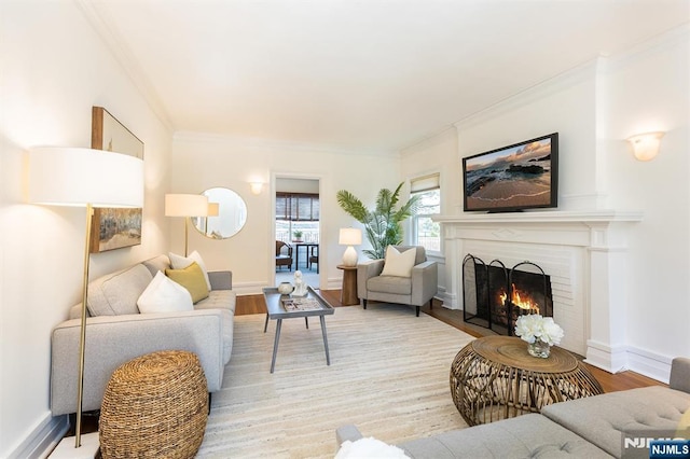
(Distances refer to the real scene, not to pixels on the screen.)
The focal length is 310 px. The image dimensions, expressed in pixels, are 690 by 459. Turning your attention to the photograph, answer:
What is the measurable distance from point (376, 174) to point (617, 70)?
12.5 feet

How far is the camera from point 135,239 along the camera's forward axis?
120 inches

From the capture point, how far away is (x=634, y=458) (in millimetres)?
1017

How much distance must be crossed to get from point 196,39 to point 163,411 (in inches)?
102

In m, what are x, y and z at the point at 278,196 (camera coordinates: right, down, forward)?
(-2.02, -1.00, 9.54)

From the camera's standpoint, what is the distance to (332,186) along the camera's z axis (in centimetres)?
581

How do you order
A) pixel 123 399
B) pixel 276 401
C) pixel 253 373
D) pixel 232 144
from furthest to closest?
pixel 232 144 > pixel 253 373 > pixel 276 401 > pixel 123 399

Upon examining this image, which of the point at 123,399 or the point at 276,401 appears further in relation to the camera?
the point at 276,401

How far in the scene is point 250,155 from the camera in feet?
17.5

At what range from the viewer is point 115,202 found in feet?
4.86

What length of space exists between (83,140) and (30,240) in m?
0.85

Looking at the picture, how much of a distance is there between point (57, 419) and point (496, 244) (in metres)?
4.13

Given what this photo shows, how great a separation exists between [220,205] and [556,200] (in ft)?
15.4

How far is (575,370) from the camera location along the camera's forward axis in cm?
166

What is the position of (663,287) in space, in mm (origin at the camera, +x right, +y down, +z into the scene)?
(2514, 455, 2473)

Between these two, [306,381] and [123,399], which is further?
[306,381]

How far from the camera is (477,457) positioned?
1.05 m

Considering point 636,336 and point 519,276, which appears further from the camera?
point 519,276

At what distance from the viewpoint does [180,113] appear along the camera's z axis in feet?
13.5

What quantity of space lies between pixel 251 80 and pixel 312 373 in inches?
112

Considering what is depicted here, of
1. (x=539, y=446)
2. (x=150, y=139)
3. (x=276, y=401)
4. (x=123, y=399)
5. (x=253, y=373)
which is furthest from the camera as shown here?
(x=150, y=139)

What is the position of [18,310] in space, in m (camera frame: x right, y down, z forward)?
(-1.52, 0.38, 1.46)

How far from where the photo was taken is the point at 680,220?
2.37 m
